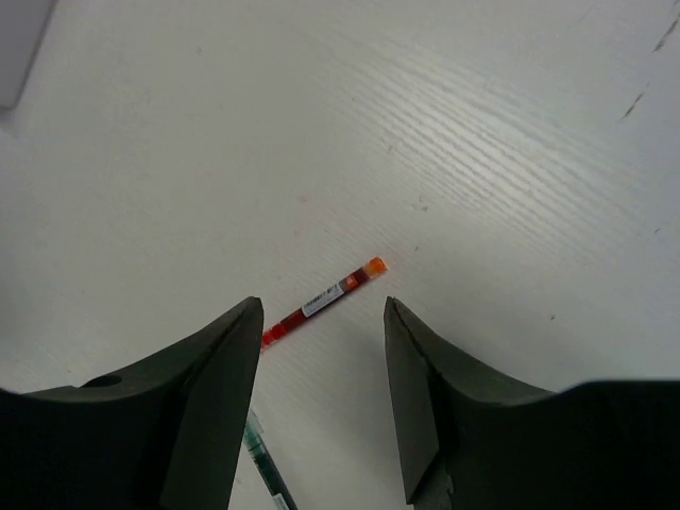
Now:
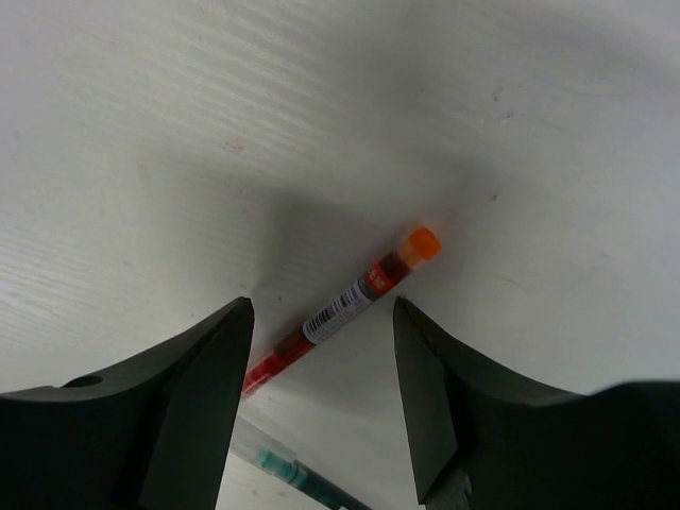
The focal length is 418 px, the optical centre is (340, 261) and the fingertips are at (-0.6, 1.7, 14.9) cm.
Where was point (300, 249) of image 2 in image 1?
[315, 259]
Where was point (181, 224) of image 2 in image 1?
[262, 234]
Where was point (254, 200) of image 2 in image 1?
[302, 228]
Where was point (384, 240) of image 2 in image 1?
[358, 261]
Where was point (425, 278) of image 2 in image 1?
[377, 284]
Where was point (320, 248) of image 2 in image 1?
[326, 260]
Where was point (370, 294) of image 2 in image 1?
[345, 289]
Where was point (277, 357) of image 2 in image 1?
[282, 325]
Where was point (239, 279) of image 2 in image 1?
[279, 272]
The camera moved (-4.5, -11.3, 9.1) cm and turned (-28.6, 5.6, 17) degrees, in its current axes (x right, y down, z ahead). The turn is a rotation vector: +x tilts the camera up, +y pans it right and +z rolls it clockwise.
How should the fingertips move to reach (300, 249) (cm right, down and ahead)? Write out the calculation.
Same point in image 1: (315, 259)
Lens distortion: small
With the camera's turn undone = (315, 259) rotated by (28.6, -5.6, -17) degrees = (233, 49)
Shift in y = 49 - 249 = -200 px
Pixels from centre = 49 - 261 = -212 px
Depth = (focal length * move down - pixels from centre * move ahead) / shift = (418 * (-11.3) - (-212) * 9.1) / (-200) = (-4723.4 - (-1929.2)) / (-200) = -2794.2 / (-200) = 14.0 cm
Right of the camera = (x - centre x) * depth / focal length = (300 - 340) * 14.0 / 418 = -1.3 cm
Down from the camera = (y - centre y) * depth / focal length = (249 - 261) * 14.0 / 418 = -0.4 cm
From the fingertips = (right, down, depth) - fingertips = (-1.3, -0.4, 14.0) - (-0.6, 1.7, 14.9) = (-0.7, -2.1, -0.9) cm
Would the fingertips close on that exact spot? no
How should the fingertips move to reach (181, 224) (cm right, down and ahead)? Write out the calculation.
Same point in image 1: (262, 234)
Lens distortion: small
With the camera's turn undone = (262, 234) rotated by (28.6, -5.6, -17) degrees = (161, 35)
Shift in y = 35 - 224 = -189 px
Pixels from centre = 35 - 261 = -226 px
Depth = (focal length * move down - pixels from centre * move ahead) / shift = (418 * (-11.3) - (-226) * 9.1) / (-189) = (-4723.4 - (-2056.6)) / (-189) = -2666.8 / (-189) = 14.1 cm
Right of the camera = (x - centre x) * depth / focal length = (181 - 340) * 14.1 / 418 = -5.4 cm
Down from the camera = (y - centre y) * depth / focal length = (224 - 261) * 14.1 / 418 = -1.2 cm
From the fingertips = (right, down, depth) - fingertips = (-5.4, -1.2, 14.1) - (-0.6, 1.7, 14.9) = (-4.8, -2.9, -0.8) cm
Would the fingertips close on that exact spot? no
